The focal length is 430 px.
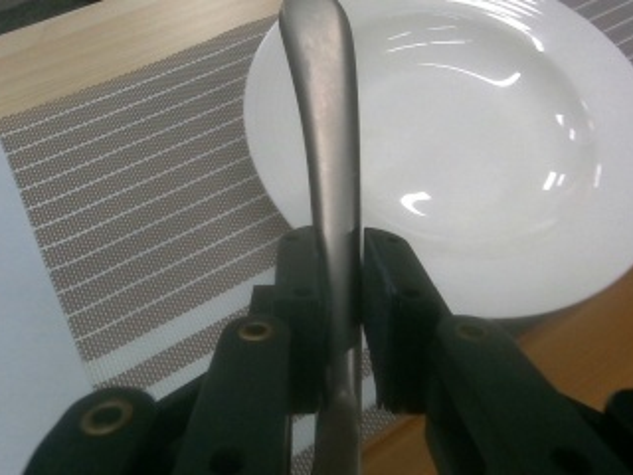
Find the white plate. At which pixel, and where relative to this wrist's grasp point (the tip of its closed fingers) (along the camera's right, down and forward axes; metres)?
[511, 149], offset (0.103, -0.056, 0.128)

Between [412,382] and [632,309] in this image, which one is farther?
[632,309]

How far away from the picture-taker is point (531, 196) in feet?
0.744

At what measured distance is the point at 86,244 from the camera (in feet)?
0.680

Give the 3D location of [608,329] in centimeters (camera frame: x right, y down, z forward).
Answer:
(14.0, 4.4, 21.0)

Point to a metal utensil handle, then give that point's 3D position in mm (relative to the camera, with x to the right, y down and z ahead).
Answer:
(321,119), at (1, -27, 99)

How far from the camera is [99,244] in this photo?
0.208m

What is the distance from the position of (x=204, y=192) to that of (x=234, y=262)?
0.042 m

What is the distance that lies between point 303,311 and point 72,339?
162mm

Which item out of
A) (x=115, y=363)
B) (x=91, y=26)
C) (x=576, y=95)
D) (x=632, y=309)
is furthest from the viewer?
(x=91, y=26)

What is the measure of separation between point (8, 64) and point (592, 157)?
1.157 ft

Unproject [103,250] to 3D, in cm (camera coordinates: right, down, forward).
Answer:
(-10.5, 0.6, 20.7)

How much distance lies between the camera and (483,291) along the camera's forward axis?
18.4cm

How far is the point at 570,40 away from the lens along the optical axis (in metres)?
0.245

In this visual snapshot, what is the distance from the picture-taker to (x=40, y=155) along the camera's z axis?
22.4 centimetres

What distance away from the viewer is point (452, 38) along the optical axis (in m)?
0.257

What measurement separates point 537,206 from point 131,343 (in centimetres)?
20.8

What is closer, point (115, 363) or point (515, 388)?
point (515, 388)

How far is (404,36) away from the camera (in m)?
0.253
